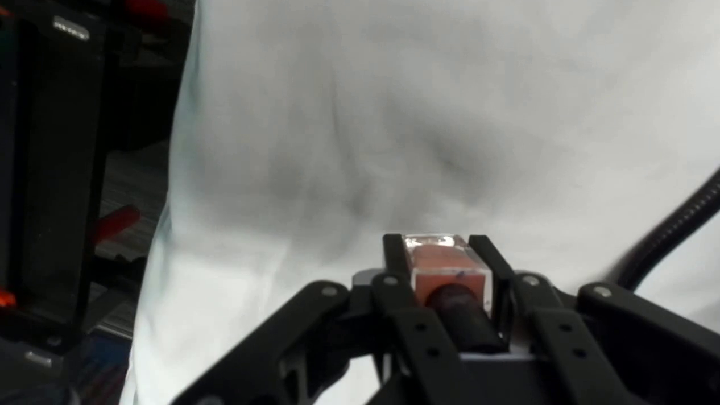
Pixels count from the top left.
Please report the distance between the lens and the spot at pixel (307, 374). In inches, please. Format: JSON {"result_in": 4.5}
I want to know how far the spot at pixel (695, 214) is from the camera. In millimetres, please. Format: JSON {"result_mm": 203}
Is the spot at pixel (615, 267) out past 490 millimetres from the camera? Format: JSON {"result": false}
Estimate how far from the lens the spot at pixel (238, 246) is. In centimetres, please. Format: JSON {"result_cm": 23.2}
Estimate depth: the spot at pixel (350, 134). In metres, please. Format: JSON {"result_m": 0.206}
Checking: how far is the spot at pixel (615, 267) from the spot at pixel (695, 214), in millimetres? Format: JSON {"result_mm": 44}
